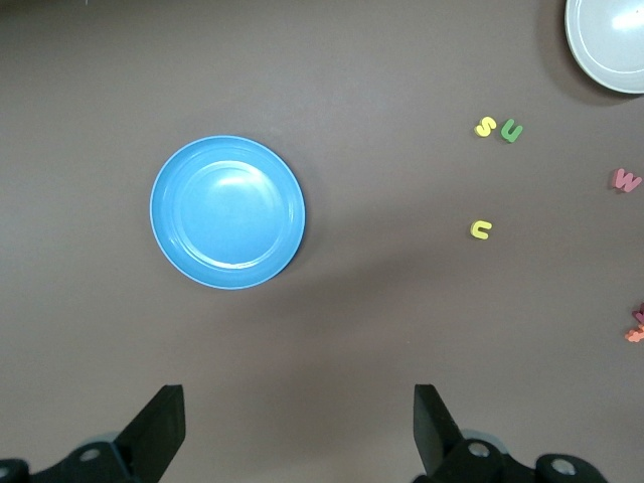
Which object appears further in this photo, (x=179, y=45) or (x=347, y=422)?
(x=347, y=422)

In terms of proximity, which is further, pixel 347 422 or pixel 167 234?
pixel 347 422

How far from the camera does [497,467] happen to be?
0.318ft

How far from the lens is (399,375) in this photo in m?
0.571

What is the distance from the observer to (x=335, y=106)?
1.626 feet

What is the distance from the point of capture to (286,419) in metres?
0.583

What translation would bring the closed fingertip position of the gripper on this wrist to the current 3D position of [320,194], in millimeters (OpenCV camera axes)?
(4, -130, 353)

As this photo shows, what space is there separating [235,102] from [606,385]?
668 millimetres

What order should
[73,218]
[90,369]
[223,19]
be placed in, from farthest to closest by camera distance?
[90,369] → [73,218] → [223,19]

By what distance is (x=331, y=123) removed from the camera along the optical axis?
50.0cm

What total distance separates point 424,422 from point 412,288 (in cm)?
42.0

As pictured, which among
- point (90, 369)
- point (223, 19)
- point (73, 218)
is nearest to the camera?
point (223, 19)

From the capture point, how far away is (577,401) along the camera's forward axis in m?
0.583

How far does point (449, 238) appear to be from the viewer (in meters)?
0.531

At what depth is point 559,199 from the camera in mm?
522

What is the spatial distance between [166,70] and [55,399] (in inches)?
19.66

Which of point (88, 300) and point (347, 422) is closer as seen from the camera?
point (88, 300)

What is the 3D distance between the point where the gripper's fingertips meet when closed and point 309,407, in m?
0.452

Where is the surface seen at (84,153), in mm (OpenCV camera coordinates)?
(-315, -121, 505)

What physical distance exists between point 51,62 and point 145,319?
350 millimetres

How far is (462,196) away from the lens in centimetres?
52.0

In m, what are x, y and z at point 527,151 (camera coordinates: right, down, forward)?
(0.266, -0.124, 0.509)

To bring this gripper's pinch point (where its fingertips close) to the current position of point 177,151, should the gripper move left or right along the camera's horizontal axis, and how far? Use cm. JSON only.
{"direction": "left", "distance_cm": 17.2}

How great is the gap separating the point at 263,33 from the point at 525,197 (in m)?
0.401

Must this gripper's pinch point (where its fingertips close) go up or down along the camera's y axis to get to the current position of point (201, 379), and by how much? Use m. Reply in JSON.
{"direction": "down", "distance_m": 0.134}

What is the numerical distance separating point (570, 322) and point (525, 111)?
1.001 ft

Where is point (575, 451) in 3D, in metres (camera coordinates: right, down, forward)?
(0.388, 0.319, 0.600)
